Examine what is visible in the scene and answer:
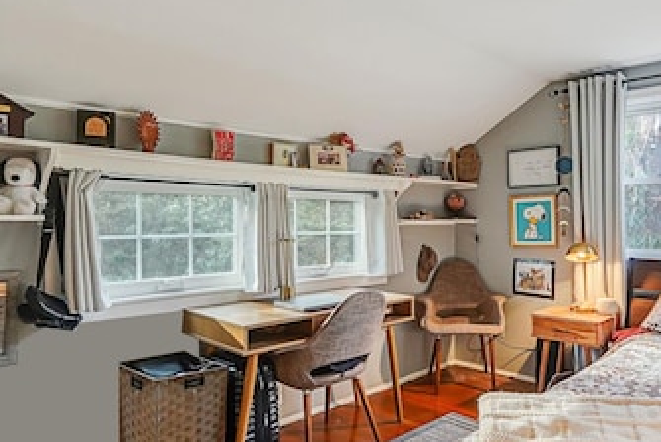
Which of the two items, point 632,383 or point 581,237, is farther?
point 581,237

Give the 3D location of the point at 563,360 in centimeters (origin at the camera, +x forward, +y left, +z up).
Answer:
(350, -164, -98)

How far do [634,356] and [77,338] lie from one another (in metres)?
2.63

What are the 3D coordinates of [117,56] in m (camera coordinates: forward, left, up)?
(2.53, 0.88, 0.72)

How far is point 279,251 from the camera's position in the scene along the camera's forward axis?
3.34m

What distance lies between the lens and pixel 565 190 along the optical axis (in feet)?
11.8

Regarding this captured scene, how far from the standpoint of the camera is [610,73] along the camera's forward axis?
10.7ft

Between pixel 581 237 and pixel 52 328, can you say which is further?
pixel 581 237

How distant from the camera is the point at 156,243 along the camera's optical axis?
3110 millimetres

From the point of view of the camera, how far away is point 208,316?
2.87 meters

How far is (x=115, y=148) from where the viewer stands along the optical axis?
9.05 ft

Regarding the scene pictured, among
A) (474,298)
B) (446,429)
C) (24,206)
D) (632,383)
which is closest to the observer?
(632,383)

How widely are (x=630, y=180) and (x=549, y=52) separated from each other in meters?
1.10

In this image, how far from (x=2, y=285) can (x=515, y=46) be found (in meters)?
2.79

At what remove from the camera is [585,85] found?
11.0ft

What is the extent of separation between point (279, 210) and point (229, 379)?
3.36 feet

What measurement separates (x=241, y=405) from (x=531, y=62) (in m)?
2.64

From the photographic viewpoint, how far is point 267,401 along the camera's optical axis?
113 inches

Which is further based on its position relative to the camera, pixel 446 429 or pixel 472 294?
pixel 472 294

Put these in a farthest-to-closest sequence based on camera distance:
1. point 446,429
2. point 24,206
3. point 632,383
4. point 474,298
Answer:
point 474,298, point 446,429, point 24,206, point 632,383

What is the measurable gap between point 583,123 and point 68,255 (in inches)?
120

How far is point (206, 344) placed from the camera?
3050mm

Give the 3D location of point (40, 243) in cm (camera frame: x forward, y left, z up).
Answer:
(264, 121, -9)
